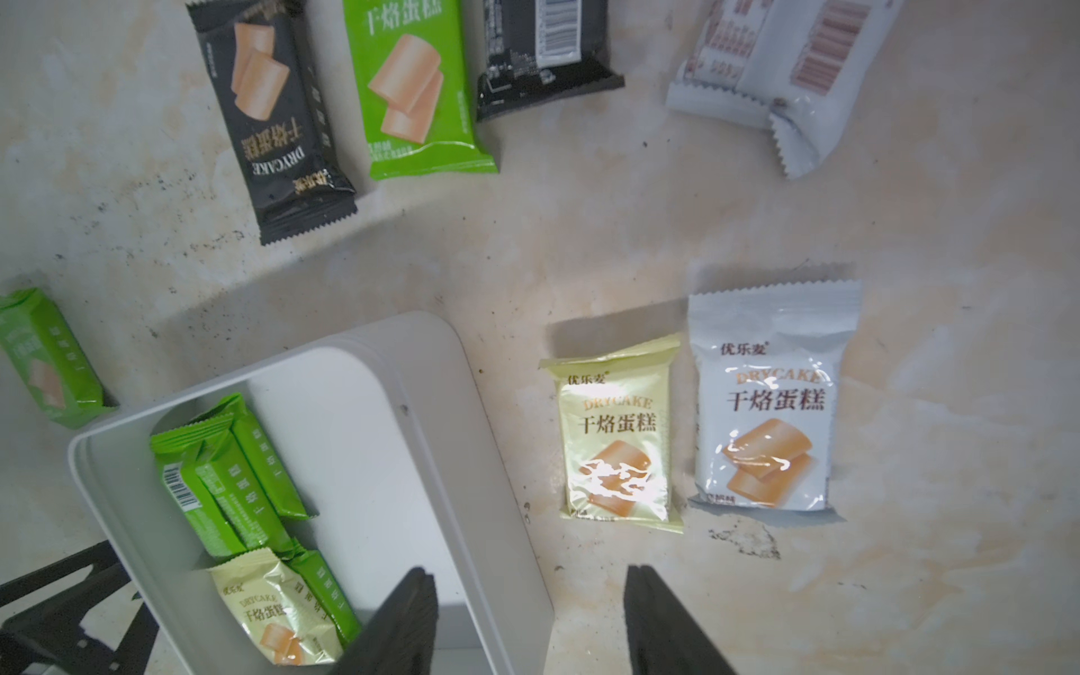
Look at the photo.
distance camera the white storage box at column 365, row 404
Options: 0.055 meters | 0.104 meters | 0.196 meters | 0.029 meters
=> 0.196 meters
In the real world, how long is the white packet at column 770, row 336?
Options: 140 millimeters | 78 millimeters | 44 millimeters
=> 78 millimeters
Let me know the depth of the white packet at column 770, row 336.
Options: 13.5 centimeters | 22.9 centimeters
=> 13.5 centimeters
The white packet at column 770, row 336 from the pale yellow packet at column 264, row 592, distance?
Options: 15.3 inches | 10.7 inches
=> 10.7 inches
